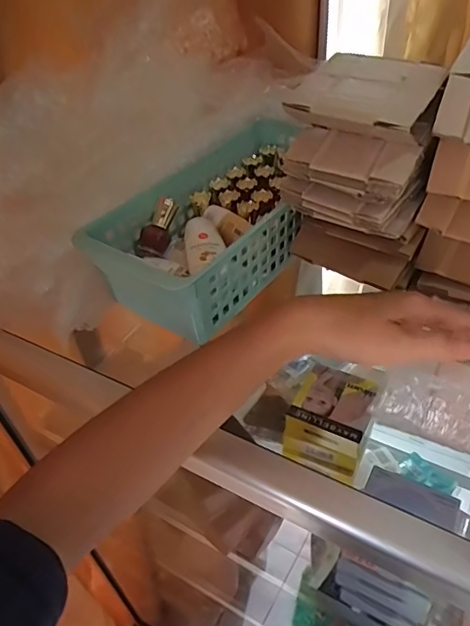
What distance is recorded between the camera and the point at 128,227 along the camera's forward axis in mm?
481

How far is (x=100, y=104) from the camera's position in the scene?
1.839 feet

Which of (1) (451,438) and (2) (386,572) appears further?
(2) (386,572)

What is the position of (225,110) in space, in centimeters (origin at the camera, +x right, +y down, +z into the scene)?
(-1.0, -23.2, 57.1)

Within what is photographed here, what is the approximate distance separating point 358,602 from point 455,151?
415mm

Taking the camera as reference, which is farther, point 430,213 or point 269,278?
point 269,278

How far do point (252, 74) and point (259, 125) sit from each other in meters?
0.061

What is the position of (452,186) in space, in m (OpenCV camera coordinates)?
(0.171, -0.099, 0.390)

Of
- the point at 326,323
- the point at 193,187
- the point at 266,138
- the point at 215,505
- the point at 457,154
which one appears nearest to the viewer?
the point at 326,323

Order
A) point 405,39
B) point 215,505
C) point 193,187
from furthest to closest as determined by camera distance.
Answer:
point 405,39
point 193,187
point 215,505

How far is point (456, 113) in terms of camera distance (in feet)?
1.204

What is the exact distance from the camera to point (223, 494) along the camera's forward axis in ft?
1.471

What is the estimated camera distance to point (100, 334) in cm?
73.3

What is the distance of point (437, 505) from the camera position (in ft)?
1.423

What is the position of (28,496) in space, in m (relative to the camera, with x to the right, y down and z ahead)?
(-0.124, 0.110, 0.296)

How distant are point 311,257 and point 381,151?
0.106 meters

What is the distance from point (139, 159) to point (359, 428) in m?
0.370

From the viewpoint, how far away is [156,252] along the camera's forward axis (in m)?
0.487

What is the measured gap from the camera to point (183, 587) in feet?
3.443

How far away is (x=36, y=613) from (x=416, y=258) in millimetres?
381

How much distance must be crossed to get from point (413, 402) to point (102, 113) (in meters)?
0.450

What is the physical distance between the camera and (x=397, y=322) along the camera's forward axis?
32.1cm

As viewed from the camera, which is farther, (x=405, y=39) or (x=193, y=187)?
(x=405, y=39)
